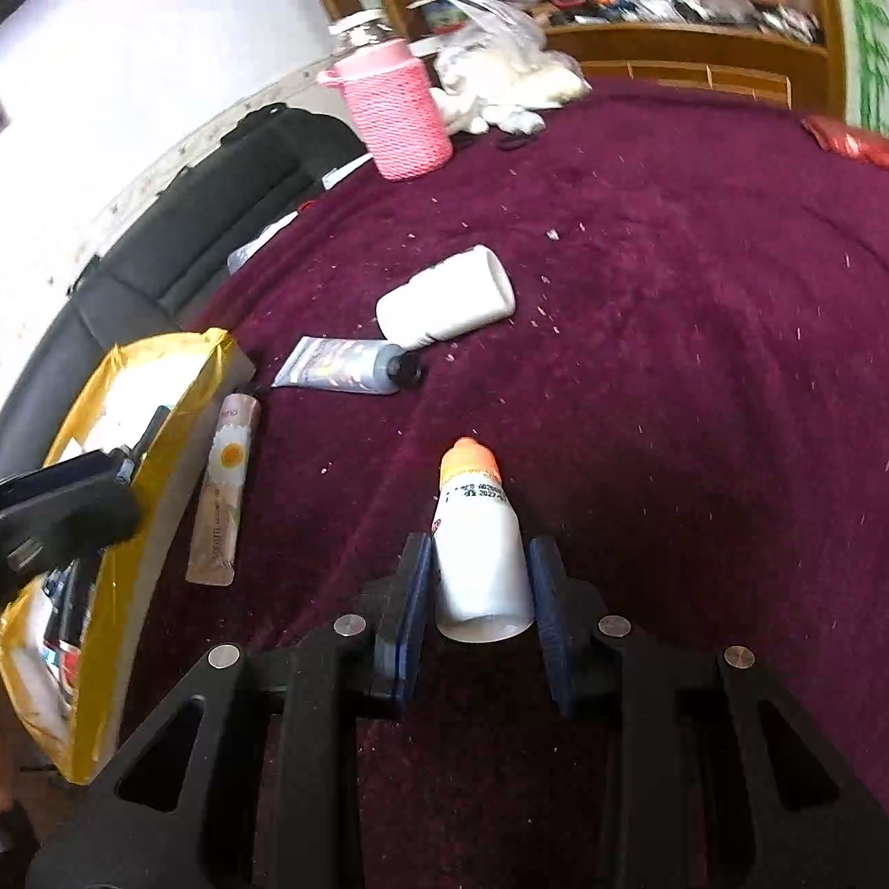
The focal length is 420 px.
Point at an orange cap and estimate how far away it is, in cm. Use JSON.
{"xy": [466, 455], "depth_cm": 13.9}
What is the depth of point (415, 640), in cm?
8.3
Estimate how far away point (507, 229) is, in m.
0.243
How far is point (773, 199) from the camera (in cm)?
19.9
